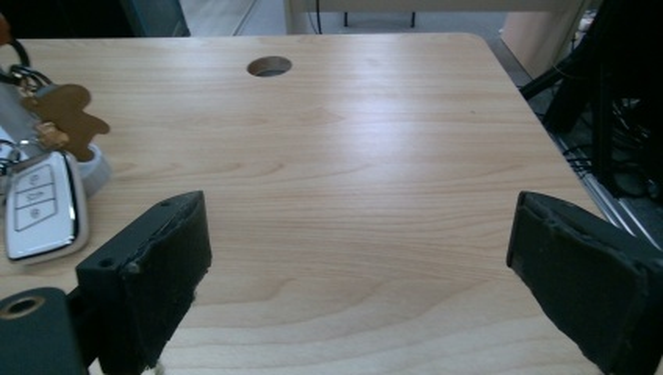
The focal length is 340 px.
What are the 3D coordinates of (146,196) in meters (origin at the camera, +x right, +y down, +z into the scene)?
(-0.132, 0.007, 0.241)

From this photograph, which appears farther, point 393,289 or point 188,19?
point 188,19

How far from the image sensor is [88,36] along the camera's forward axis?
3.894ft

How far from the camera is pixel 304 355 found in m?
0.163

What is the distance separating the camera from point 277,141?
0.921 feet

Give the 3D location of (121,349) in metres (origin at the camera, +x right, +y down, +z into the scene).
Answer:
(-0.039, 0.030, 0.062)

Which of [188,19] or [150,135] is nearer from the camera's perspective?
[150,135]

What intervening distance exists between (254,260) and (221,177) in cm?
8.0

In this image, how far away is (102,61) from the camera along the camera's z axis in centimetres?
39.6

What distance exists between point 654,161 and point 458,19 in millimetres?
1490

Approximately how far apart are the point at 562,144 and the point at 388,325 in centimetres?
135.9

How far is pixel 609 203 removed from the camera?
1.038 meters

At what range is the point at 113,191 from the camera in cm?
24.5

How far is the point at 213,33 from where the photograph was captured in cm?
205.9

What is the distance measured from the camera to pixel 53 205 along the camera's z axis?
20.3 centimetres

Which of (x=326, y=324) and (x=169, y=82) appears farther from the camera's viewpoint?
(x=169, y=82)

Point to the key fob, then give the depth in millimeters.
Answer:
(39,207), 202 millimeters

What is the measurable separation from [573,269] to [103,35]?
156.0 cm
